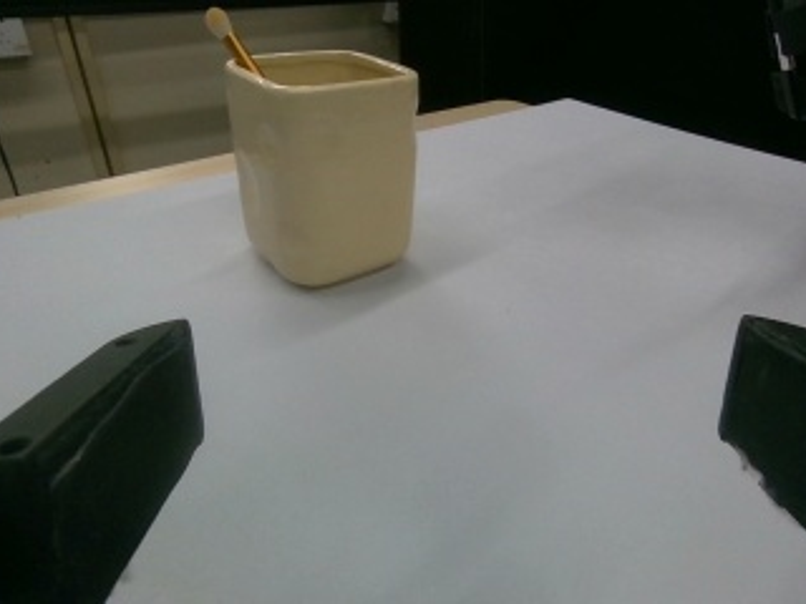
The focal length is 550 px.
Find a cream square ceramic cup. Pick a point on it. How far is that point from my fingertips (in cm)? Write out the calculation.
Where the fingertips would meet: at (453, 338), depth ~ 11.4 cm
Cream square ceramic cup: at (321, 117), depth ~ 24.9 cm
Forward = object depth - fingertip depth = 24.9 - 11.4 = 13.5 cm
Right of the fingertips ~ -4.9 cm
Down from the fingertips ~ -9.2 cm
Total distance = sqrt(forward**2 + right**2 + down**2) = sqrt(13.5**2 + (-4.9)**2 + (-9.2)**2) = 17.1 cm
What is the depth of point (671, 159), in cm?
51.1
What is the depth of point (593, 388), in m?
0.249
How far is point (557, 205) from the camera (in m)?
0.416
